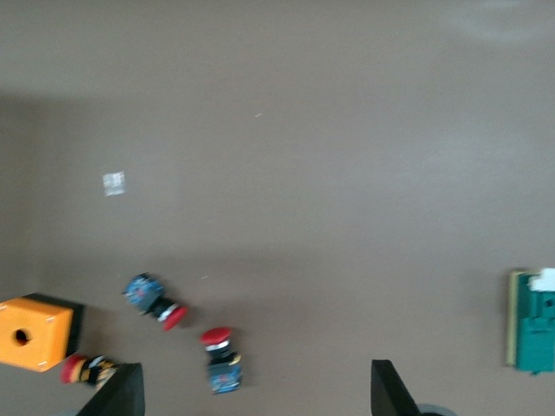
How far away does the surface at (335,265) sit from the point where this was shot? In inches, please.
19.6 inches
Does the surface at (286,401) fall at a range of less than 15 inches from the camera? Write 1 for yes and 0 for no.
0
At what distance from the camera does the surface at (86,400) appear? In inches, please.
20.8 inches
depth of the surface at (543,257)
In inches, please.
18.7 inches
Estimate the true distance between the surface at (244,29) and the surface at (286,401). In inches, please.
19.4 inches
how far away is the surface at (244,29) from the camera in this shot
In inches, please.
20.0 inches
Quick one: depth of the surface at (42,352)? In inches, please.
18.4 inches
